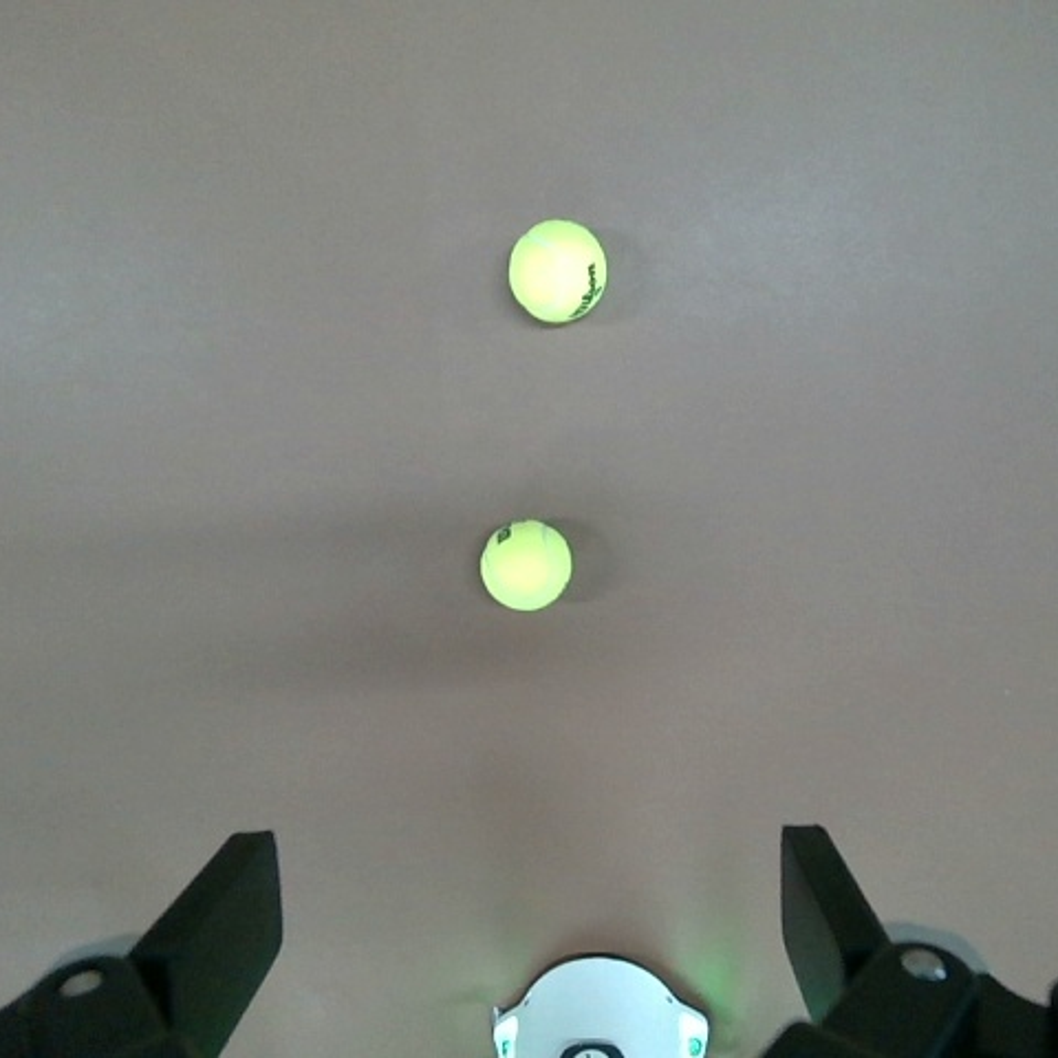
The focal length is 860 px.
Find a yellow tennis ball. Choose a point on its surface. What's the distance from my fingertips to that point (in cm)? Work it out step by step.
Where the fingertips would meet: at (530, 843), depth ≈ 16.4 cm
Yellow tennis ball: at (560, 263), depth ≈ 56.9 cm
Ahead = object depth − fingertip depth = 56.9 − 16.4 = 40.5 cm
Right of the fingertips ≈ -0.6 cm
Down from the fingertips ≈ -23.9 cm
Distance = √(ahead² + right² + down²) = √(40.5² + (-0.6)² + (-23.9)²) = 47.0 cm
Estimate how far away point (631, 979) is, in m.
0.73
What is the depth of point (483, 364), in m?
0.64
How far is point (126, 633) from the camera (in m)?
0.70
